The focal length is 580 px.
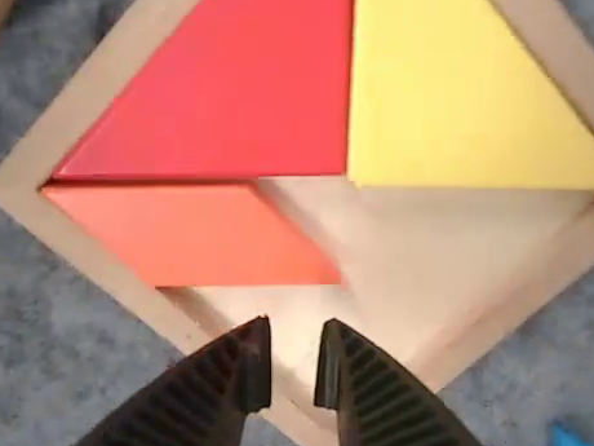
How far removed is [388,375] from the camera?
0.341 feet

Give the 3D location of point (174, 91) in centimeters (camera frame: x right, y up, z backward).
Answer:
(-2.7, 3.0, -13.4)

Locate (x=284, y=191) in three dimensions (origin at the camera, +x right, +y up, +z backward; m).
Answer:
(-0.003, 0.008, -0.147)

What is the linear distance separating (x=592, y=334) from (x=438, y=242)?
55 mm

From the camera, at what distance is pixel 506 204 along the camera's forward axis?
0.485 ft

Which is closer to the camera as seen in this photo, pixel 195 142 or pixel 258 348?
pixel 258 348

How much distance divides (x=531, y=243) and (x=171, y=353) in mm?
102

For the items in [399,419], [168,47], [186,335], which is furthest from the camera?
[186,335]

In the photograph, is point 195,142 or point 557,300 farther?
point 557,300

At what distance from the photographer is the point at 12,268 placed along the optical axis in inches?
6.13

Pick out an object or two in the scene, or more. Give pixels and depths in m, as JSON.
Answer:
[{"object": "red triangle", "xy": [247, 75], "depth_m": 0.132}, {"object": "square wooden tray", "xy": [21, 186], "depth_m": 0.141}, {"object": "yellow triangle", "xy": [455, 101], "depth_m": 0.133}]

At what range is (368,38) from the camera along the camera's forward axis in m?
0.13

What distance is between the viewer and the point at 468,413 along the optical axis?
0.557 ft

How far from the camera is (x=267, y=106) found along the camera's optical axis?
0.13m

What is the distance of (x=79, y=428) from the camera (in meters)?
0.17

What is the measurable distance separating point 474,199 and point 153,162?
80 millimetres

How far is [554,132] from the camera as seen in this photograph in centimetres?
13.6

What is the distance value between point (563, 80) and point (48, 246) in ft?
0.42
